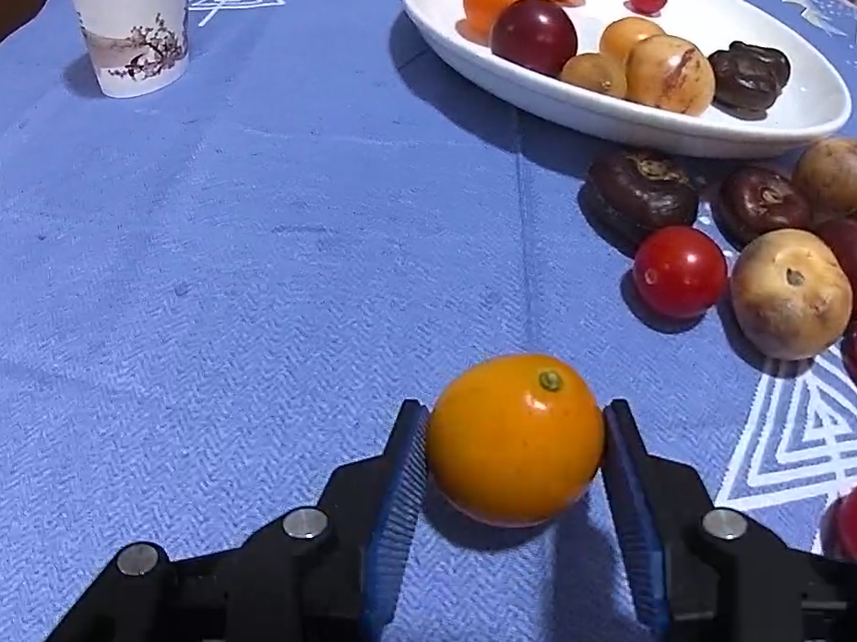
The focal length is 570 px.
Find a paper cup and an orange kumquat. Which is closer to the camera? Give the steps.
Paper cup: pixel (130, 3), depth ≈ 19.3 cm
Orange kumquat: pixel (515, 438), depth ≈ 10.3 cm
Compare the depths: 10.3 < 19.3
Closer: orange kumquat
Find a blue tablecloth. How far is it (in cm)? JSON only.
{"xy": [153, 270], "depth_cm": 16.1}
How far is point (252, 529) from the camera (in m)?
0.117
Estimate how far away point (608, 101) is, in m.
0.199
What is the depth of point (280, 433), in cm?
13.6
